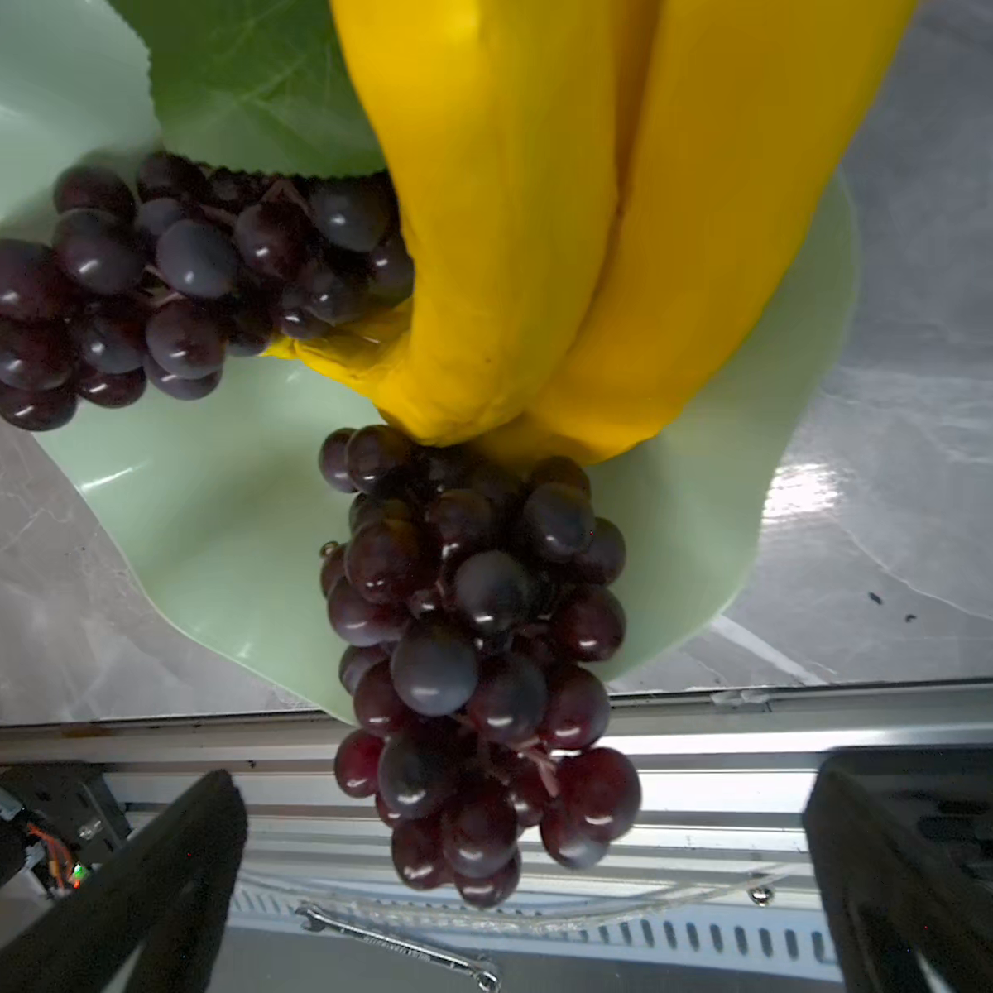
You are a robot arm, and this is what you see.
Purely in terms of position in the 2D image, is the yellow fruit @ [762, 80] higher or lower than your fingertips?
higher

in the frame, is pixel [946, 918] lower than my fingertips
yes

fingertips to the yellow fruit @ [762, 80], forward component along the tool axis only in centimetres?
2.1 cm

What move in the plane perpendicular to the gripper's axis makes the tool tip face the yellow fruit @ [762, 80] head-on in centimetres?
3.0 cm to the right / 9.8 cm up

